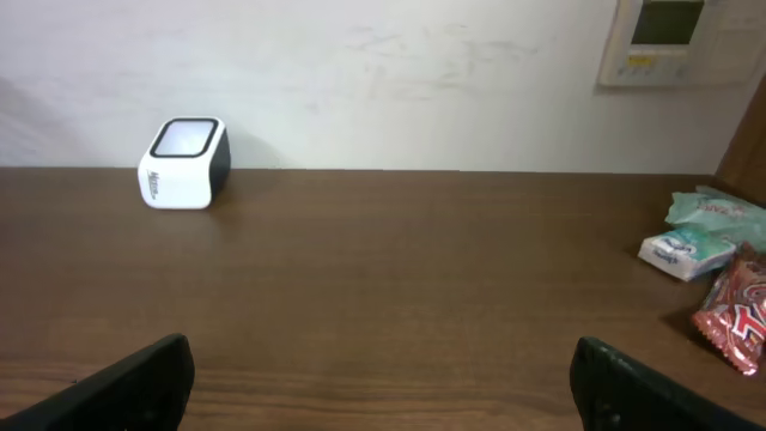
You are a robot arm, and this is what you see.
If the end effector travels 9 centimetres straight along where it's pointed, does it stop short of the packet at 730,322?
yes

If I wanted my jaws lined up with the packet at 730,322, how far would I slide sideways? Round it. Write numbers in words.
right: twenty-eight centimetres

